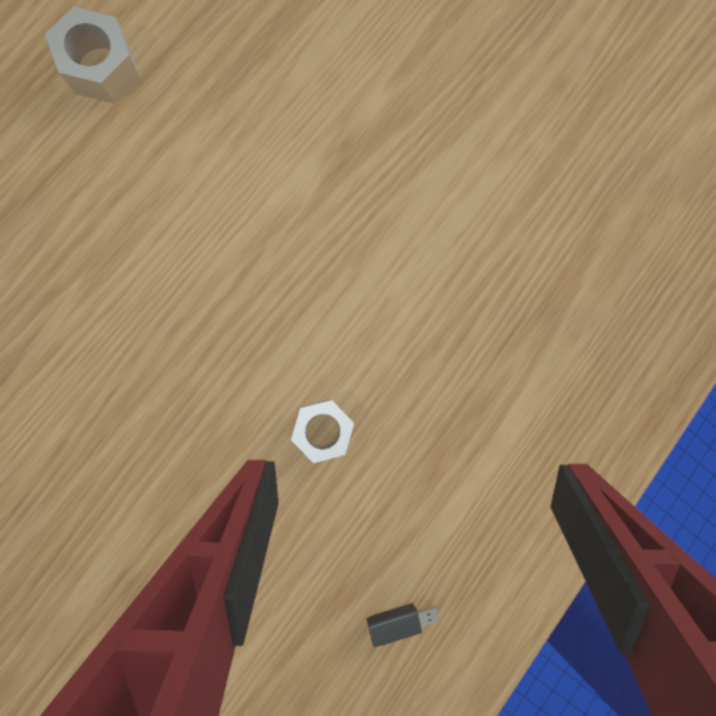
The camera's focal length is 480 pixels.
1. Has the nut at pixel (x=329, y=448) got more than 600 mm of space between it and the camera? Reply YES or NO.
NO
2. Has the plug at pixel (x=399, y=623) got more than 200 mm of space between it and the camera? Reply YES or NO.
YES
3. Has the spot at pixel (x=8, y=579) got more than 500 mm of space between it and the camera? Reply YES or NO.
NO
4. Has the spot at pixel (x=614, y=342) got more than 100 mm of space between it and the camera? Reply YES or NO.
YES
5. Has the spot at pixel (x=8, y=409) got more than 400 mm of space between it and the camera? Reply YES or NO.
NO
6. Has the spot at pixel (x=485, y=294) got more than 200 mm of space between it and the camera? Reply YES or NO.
YES
